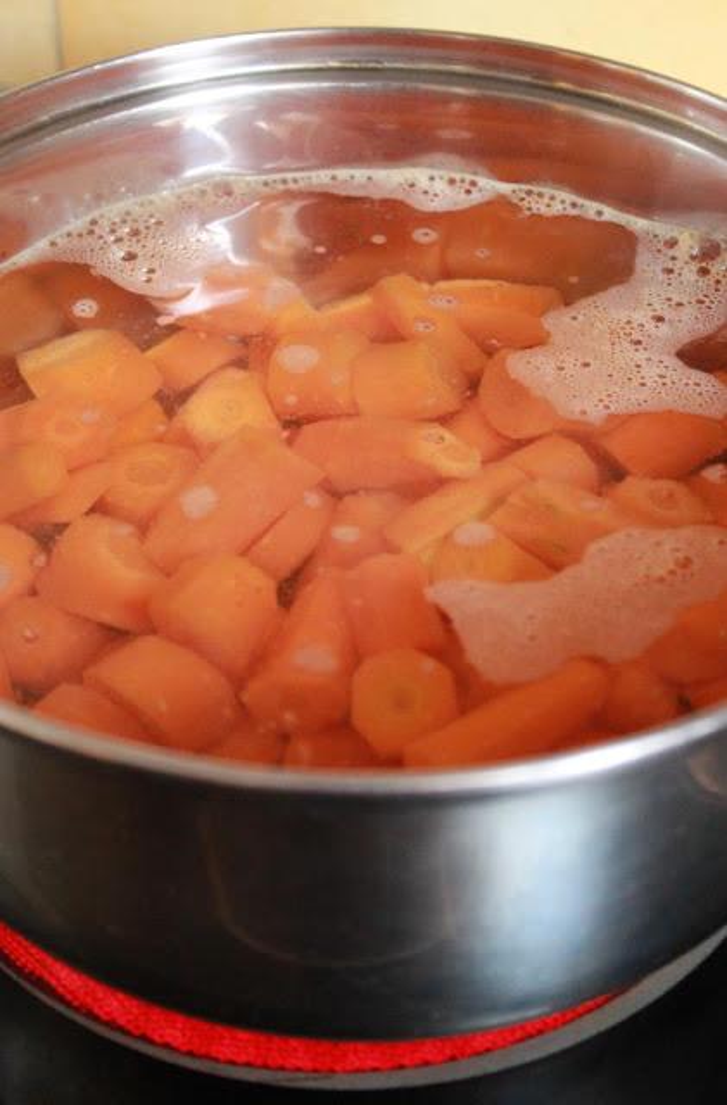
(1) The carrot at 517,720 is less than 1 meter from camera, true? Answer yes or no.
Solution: yes
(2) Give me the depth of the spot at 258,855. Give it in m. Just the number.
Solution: 0.41
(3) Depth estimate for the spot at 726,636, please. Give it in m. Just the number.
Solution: 0.51
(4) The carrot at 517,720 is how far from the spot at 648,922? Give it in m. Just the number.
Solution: 0.05
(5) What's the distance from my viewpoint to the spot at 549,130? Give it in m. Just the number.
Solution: 0.61
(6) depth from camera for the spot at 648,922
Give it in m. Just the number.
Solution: 0.45
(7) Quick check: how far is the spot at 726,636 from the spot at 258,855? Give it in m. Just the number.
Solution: 0.15
